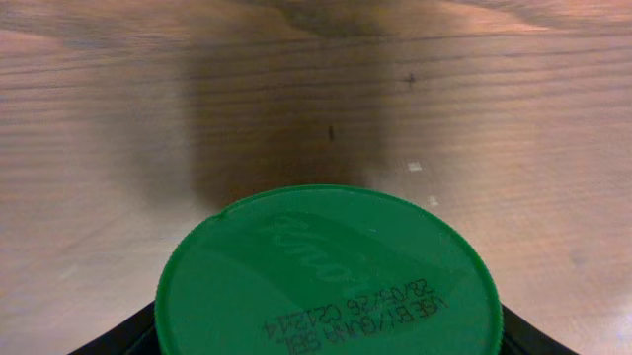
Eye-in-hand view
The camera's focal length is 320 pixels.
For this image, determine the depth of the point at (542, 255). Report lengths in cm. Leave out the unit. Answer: 15.0
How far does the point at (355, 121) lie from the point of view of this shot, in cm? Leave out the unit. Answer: 12.8
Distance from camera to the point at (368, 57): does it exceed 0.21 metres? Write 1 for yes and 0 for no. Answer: 0
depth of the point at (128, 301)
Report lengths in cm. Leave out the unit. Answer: 13.0
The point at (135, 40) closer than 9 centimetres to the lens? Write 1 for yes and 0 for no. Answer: 0
